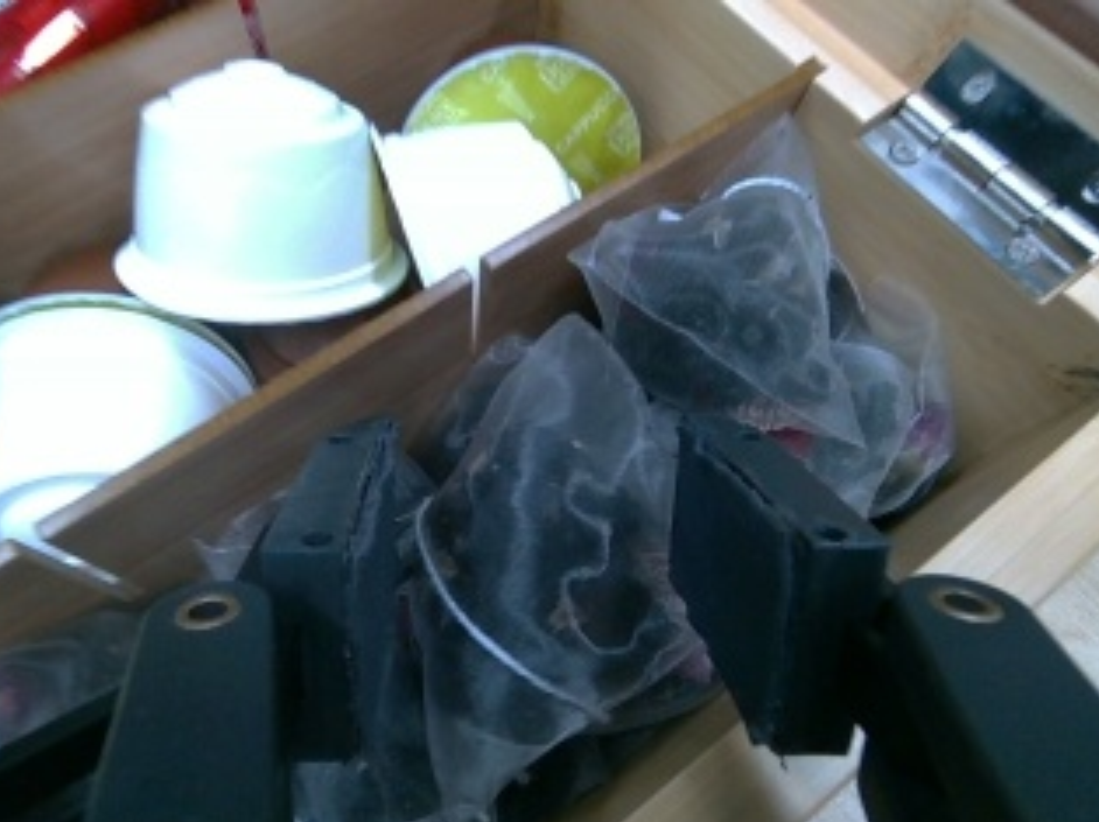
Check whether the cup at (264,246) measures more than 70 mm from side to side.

Nope.

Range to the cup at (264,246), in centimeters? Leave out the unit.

12.3

